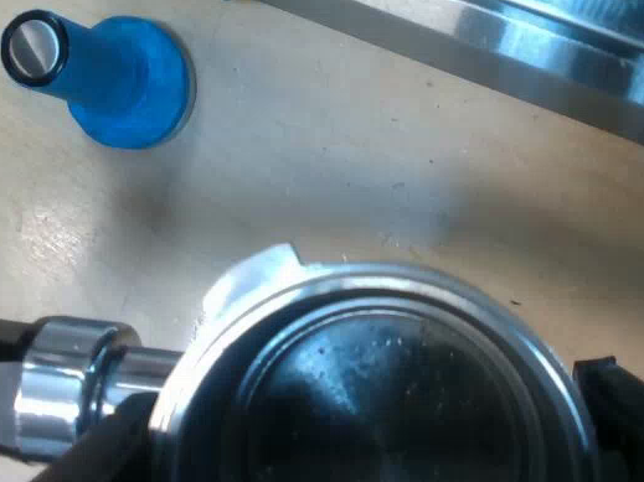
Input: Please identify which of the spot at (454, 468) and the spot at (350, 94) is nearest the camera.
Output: The spot at (454, 468)
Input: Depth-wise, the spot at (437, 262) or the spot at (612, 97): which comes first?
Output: The spot at (612, 97)
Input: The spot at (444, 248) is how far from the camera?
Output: Roughly 0.279 m
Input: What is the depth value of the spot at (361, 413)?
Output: Roughly 0.106 m
